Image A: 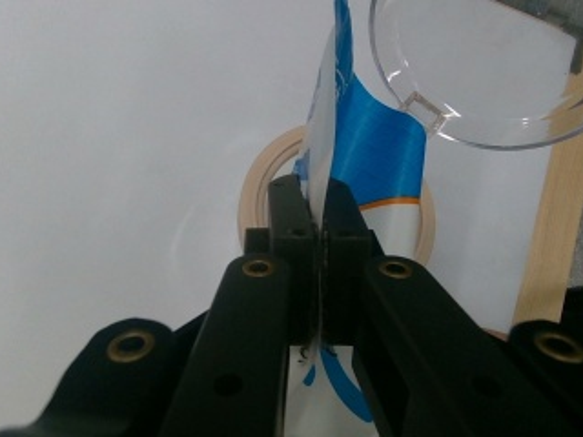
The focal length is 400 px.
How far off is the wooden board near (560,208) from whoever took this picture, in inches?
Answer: About 11.5 in
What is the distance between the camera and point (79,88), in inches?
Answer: About 9.9 in
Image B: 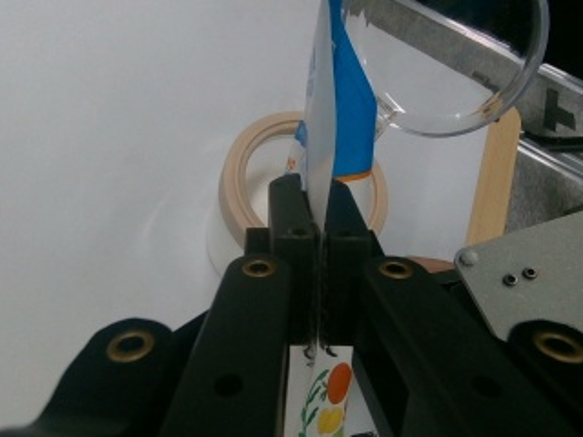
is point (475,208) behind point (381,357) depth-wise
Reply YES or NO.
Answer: YES
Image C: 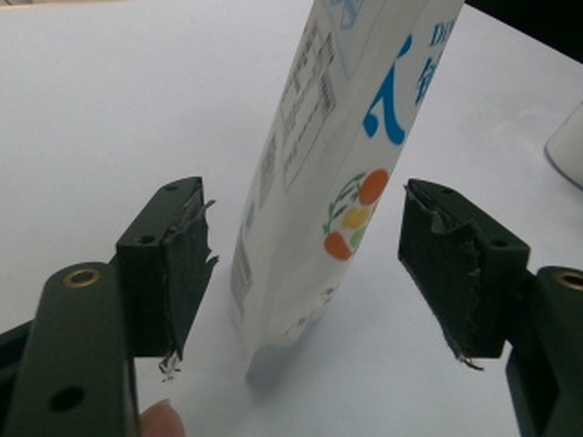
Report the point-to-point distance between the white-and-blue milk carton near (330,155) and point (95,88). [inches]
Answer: About 8.4 in
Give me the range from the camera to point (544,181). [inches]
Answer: About 11.8 in
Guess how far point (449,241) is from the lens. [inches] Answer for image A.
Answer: About 10.4 in
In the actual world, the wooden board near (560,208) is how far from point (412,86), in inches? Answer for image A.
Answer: About 8.2 in
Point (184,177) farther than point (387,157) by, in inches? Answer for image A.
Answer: About 4.1 in
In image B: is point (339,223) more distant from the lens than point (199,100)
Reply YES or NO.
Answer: NO
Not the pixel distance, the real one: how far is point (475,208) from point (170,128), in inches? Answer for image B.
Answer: About 10.1 in
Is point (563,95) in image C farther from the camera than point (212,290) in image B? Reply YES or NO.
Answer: YES
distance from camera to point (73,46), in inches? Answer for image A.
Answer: About 10.1 in
